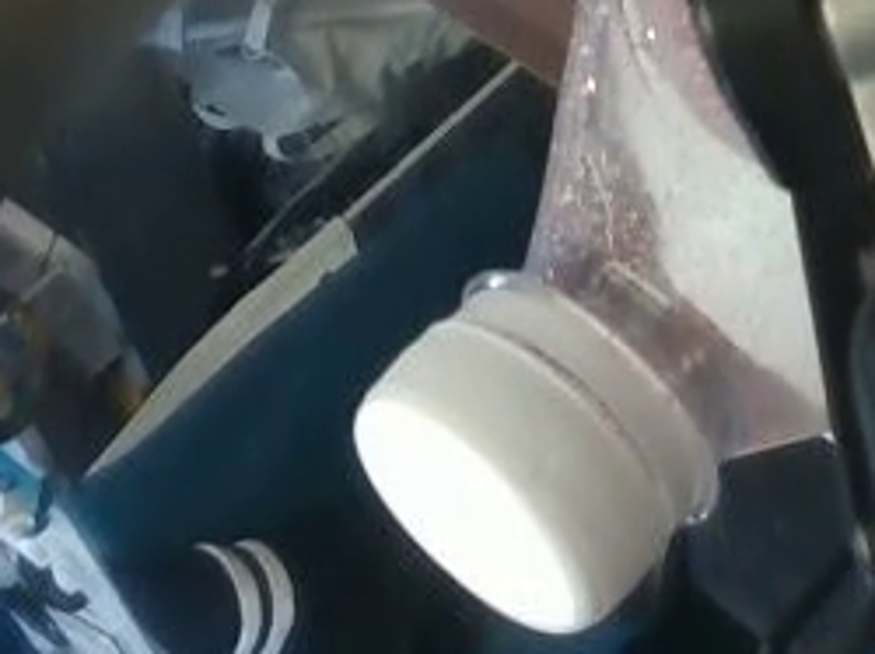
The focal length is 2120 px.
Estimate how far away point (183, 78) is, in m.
2.38
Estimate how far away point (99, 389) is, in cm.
225.4
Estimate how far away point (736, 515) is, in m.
1.68
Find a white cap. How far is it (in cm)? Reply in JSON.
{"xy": [519, 442], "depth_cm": 22.1}
